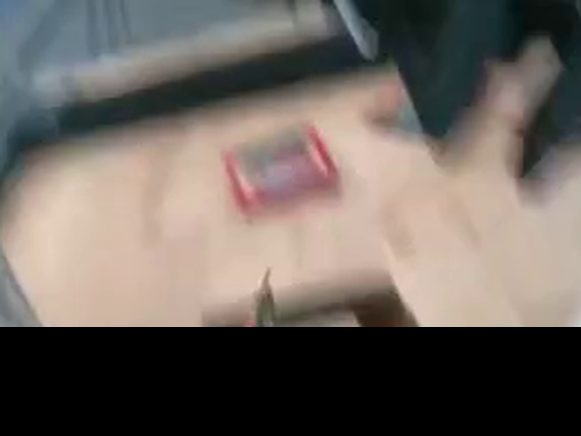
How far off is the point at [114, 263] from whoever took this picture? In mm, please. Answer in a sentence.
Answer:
Seen from the camera, the point at [114, 263] lies at a depth of 415 mm.
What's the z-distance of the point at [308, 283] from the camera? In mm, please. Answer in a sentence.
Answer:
The point at [308, 283] has a depth from the camera of 365 mm.
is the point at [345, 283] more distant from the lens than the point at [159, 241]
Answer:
Nope
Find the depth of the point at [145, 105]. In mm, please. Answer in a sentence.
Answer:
Along the camera's viewing axis, the point at [145, 105] is 573 mm out.
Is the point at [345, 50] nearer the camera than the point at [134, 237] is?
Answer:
Nope
